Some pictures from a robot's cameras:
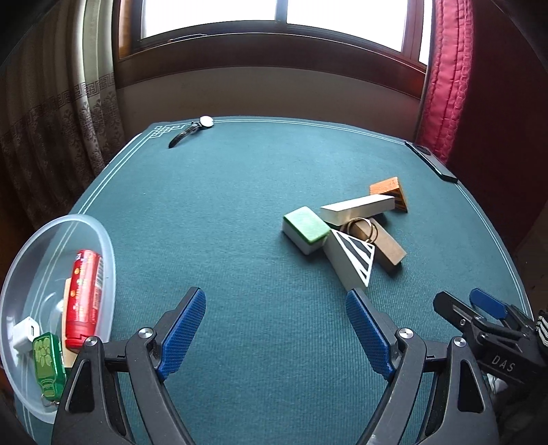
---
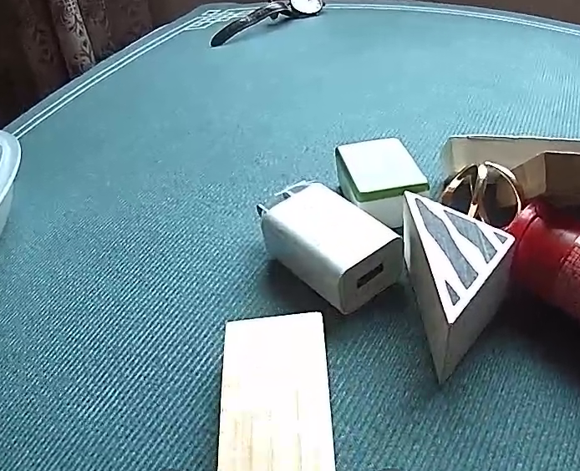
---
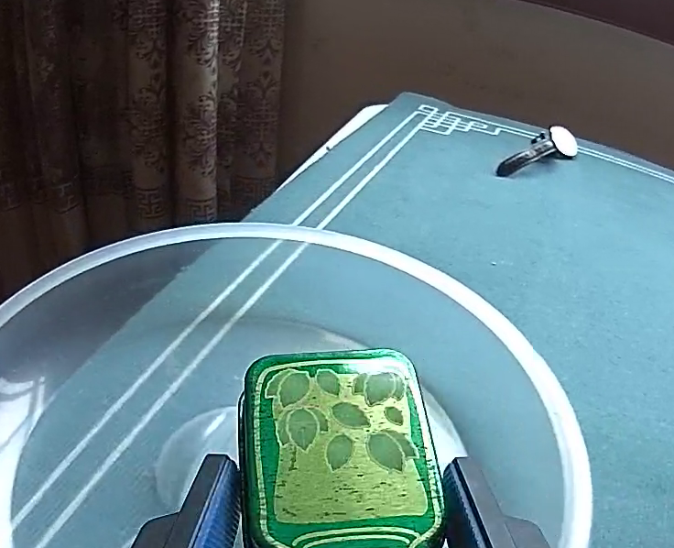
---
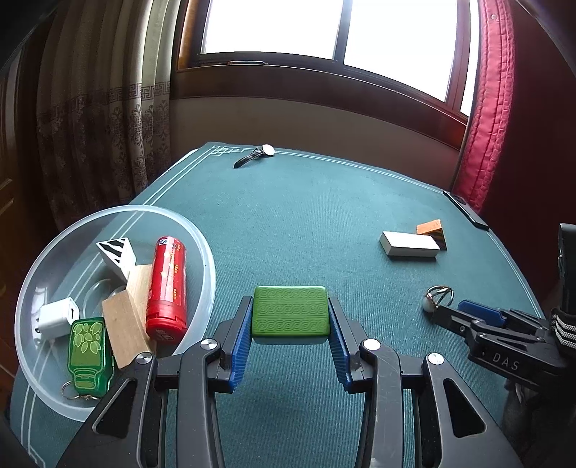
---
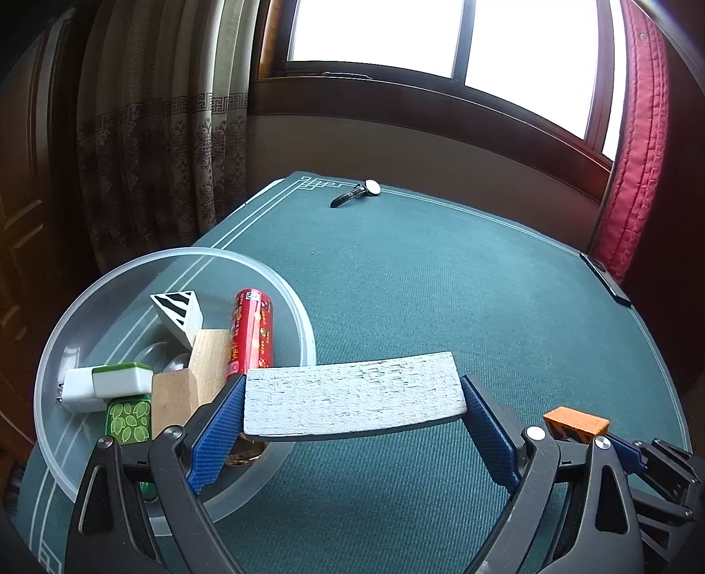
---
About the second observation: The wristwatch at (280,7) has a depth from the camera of 46 cm.
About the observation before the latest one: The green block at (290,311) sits 11 cm from the camera.
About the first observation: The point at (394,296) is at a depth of 16 cm.
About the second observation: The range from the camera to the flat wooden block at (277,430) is 12 cm.
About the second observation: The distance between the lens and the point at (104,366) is 17 cm.
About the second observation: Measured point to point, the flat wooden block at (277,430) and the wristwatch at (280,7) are 43 cm apart.
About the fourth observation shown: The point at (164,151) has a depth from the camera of 66 cm.
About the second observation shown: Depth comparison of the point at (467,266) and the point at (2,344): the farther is the point at (2,344).
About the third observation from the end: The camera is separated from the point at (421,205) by 37 cm.
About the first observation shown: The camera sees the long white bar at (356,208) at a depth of 20 cm.
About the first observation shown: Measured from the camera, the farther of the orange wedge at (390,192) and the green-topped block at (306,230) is the orange wedge.
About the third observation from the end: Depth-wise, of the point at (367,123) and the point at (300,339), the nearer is the point at (300,339).
